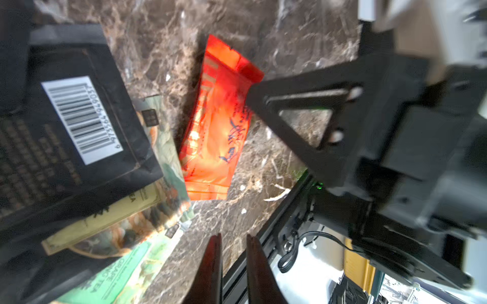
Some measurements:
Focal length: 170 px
From one end to the other, the red tea bag at (215,131) is roughly 4.2 inches.
